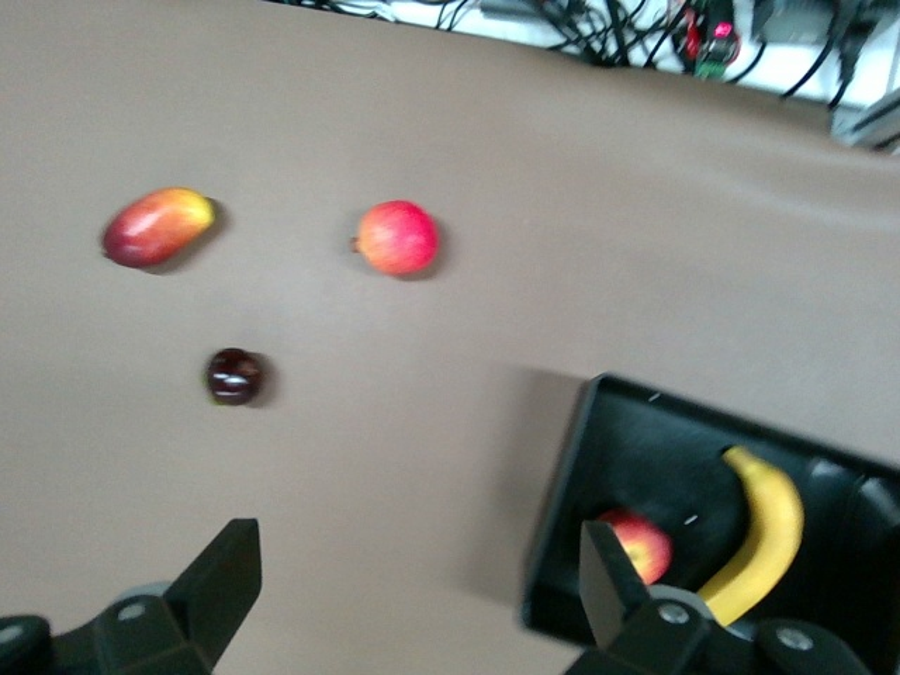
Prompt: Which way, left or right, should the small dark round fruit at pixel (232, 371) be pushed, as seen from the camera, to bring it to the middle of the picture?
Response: right

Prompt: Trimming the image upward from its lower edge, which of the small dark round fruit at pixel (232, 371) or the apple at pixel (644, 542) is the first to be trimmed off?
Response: the apple

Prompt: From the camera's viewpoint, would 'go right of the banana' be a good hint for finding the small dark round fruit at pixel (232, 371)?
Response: no

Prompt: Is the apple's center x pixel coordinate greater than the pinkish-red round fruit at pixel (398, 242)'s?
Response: yes

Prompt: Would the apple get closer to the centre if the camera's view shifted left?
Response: no

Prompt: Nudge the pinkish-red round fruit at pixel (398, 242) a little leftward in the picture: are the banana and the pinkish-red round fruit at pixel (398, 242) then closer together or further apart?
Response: further apart

